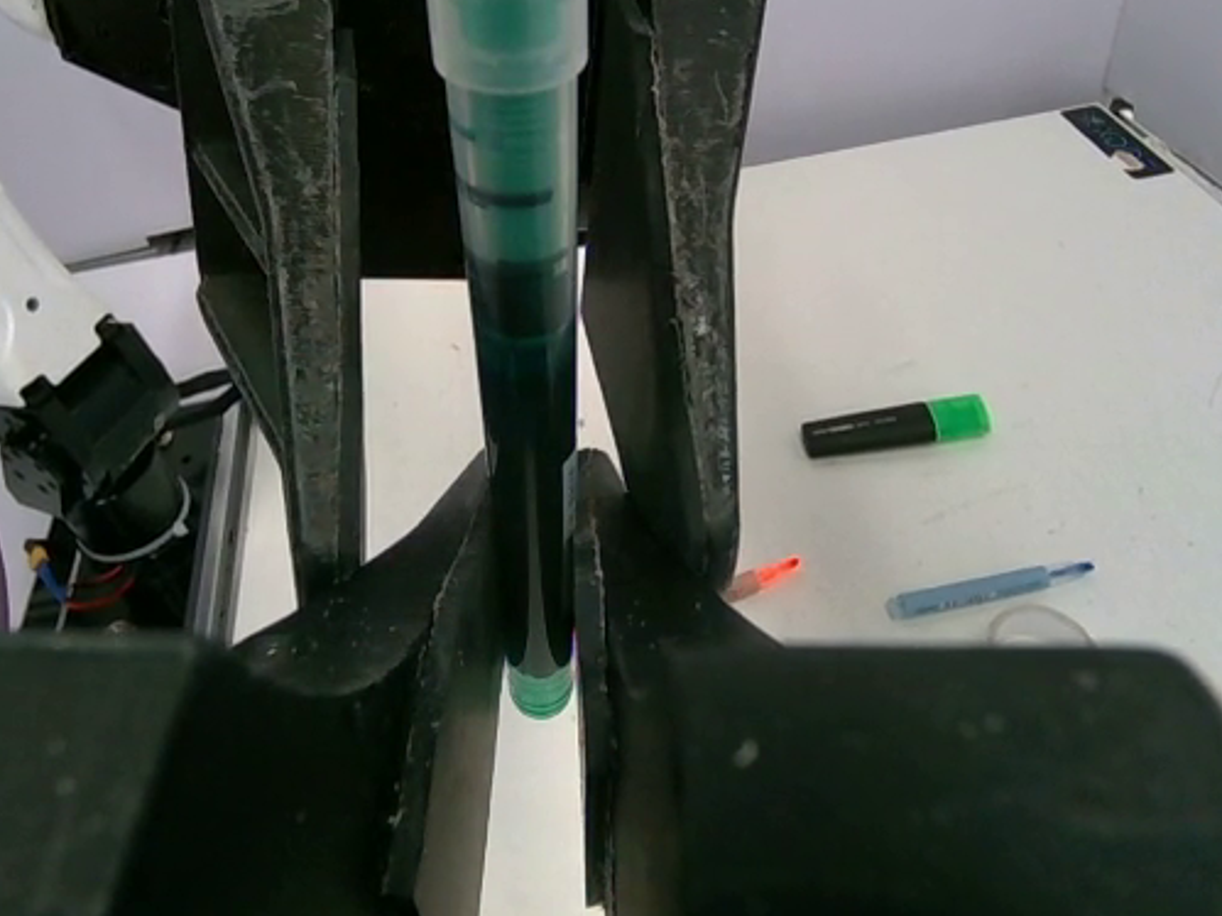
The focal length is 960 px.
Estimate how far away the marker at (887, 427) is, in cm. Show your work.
Physical size ≈ 10.8 cm
Edges: (802, 440), (988, 413)
Size in pixels = √((988 − 802)² + (440 − 413)²) = 188 px
Depth = focal length × physical size ÷ size in pixels = 960 × 10.8 ÷ 188 = 55.1 cm
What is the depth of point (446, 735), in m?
0.078
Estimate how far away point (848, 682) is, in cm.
3.4
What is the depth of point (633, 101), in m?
0.112
